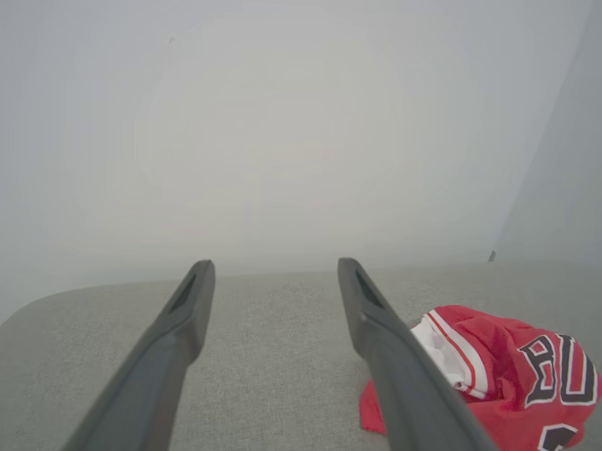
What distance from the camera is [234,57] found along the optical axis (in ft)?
1.479

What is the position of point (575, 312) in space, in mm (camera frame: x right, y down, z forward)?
(382, 122, 440)

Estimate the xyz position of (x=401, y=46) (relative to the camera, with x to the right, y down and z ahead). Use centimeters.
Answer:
(17.0, -30.5, 51.8)

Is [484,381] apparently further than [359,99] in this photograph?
No

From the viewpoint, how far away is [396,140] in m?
0.603

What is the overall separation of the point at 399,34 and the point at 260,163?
0.316 meters

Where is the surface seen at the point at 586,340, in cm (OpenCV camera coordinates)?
(35.5, 14.3, 39.2)

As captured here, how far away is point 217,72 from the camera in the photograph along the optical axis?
454 millimetres

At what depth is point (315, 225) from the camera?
644mm

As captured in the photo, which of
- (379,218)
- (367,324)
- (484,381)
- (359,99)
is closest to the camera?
(367,324)

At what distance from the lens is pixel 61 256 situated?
20.71 inches

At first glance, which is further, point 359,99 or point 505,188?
point 505,188

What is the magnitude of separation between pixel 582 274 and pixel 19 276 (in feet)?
3.284

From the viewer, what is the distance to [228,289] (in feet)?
1.457

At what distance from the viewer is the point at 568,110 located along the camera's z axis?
2.240 ft

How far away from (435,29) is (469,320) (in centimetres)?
48.3

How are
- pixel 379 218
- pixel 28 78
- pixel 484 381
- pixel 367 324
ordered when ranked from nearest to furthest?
1. pixel 367 324
2. pixel 484 381
3. pixel 28 78
4. pixel 379 218

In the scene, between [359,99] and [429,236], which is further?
[429,236]

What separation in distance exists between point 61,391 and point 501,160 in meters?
0.863

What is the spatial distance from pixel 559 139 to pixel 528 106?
0.459 ft

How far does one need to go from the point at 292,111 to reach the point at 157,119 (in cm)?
21.8

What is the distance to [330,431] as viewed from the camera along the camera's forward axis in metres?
0.277

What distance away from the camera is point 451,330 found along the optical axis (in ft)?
1.007
